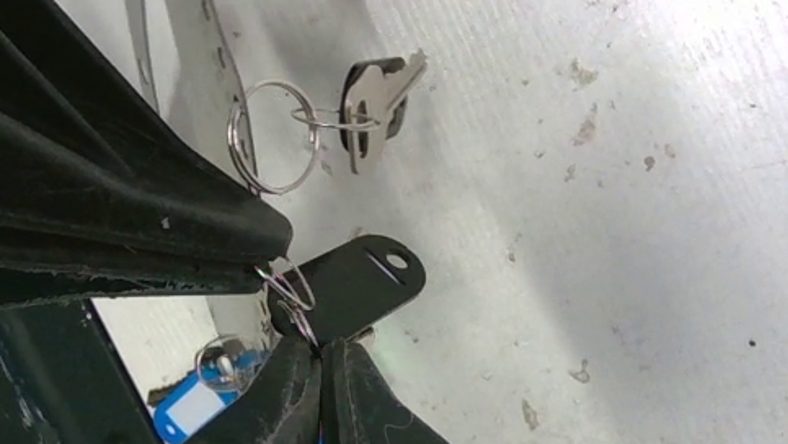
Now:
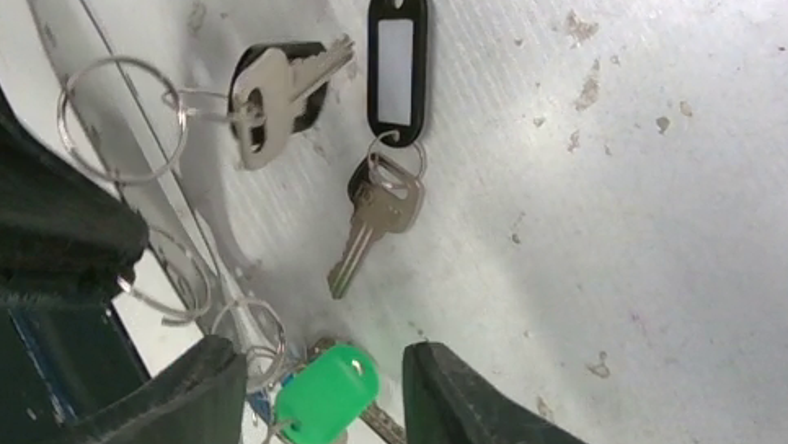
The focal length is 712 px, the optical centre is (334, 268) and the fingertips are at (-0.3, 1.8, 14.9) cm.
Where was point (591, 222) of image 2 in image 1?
[581, 244]
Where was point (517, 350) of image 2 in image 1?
[507, 357]
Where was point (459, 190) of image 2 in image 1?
[461, 211]
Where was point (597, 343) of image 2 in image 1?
[580, 352]
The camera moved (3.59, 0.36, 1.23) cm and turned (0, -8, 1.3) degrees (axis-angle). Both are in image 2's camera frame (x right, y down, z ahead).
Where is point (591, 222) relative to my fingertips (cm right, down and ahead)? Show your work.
Match in image 1: (581, 244)
Lens distortion: small
With the camera's turn undone = (581, 244) rotated by (0, 8, -1.3) degrees = (698, 235)
Shift in x = 698 - 591 = 107 px
Pixels from centre = 698 - 334 = 364 px
Depth = (focal length * move right - pixels from centre * move ahead) / shift = (712 * 3.59 - 364 * 1.23) / 107 = (2556.08 - 447.72) / 107 = 2108.36 / 107 = 19.7 cm
Right of the camera = (x - centre x) * depth / focal length = (591 - 334) * 19.7 / 712 = 7.1 cm
Down from the camera = (y - centre y) * depth / focal length = (222 - 268) * 19.7 / 712 = -1.3 cm
From the fingertips = (right, down, depth) - fingertips = (7.1, -1.3, 19.7) - (-0.3, 1.8, 14.9) = (7.4, -3.1, 4.8) cm
Between the fingers? no
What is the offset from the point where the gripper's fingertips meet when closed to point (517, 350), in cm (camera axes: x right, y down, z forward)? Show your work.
Match in image 1: (507, 357)
Lens distortion: small
With the camera's turn undone = (507, 357) rotated by (0, 8, -1.3) degrees = (619, 356)
Shift in x = 619 - 517 = 102 px
Pixels from centre = 619 - 334 = 285 px
Depth = (focal length * move right - pixels from centre * move ahead) / shift = (712 * 3.59 - 285 * 1.23) / 102 = (2556.08 - 350.55) / 102 = 2205.53 / 102 = 21.6 cm
Right of the camera = (x - centre x) * depth / focal length = (517 - 334) * 21.6 / 712 = 5.6 cm
Down from the camera = (y - centre y) * depth / focal length = (350 - 268) * 21.6 / 712 = 2.5 cm
From the fingertips = (right, down, depth) - fingertips = (5.6, 2.5, 21.6) - (-0.3, 1.8, 14.9) = (5.9, 0.7, 6.7) cm
Between the fingers? no
